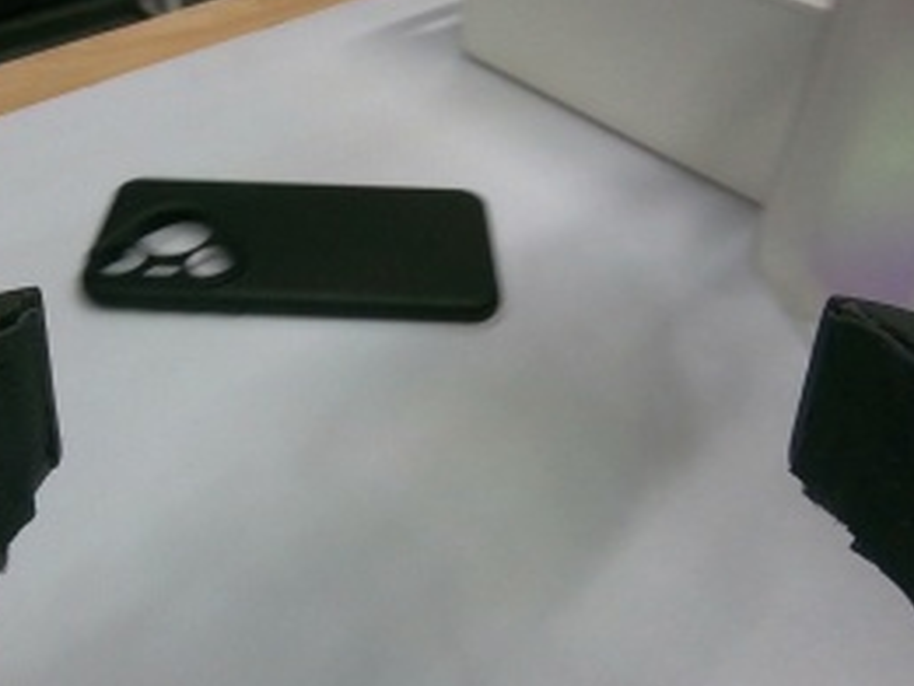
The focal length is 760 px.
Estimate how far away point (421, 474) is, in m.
0.24
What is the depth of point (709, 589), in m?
0.22
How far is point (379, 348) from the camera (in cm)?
28.4
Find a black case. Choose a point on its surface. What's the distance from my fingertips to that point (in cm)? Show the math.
Where the fingertips would meet: at (418, 345), depth ≈ 11.4 cm
Black case: at (313, 246), depth ≈ 31.0 cm
Forward = object depth - fingertip depth = 31.0 - 11.4 = 19.6 cm
Right of the fingertips ≈ -2.6 cm
Down from the fingertips ≈ -2.7 cm
Straight-line distance = √(forward² + right² + down²) = √(19.6² + (-2.6)² + (-2.7)²) = 20.0 cm
